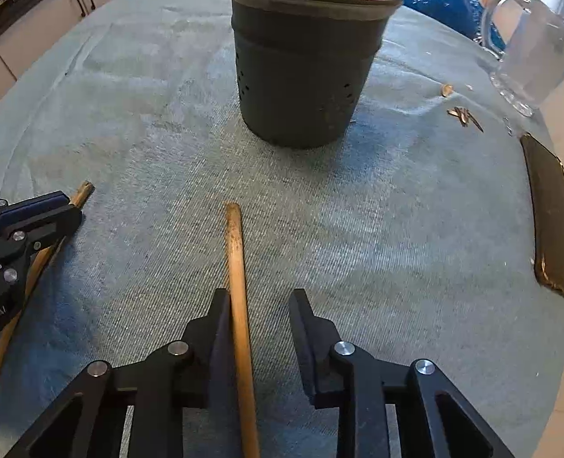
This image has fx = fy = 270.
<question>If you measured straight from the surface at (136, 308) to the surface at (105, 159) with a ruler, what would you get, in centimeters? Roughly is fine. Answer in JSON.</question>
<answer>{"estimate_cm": 10}</answer>
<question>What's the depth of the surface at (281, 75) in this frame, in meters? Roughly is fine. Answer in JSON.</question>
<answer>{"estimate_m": 0.11}</answer>
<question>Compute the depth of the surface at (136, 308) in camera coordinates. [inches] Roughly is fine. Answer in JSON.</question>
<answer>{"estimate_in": 5}</answer>
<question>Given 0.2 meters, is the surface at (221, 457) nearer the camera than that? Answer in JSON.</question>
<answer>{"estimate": true}</answer>
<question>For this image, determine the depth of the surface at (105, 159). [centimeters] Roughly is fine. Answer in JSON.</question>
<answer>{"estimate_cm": 15}</answer>
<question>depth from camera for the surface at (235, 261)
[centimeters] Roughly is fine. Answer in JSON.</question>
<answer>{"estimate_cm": 13}</answer>
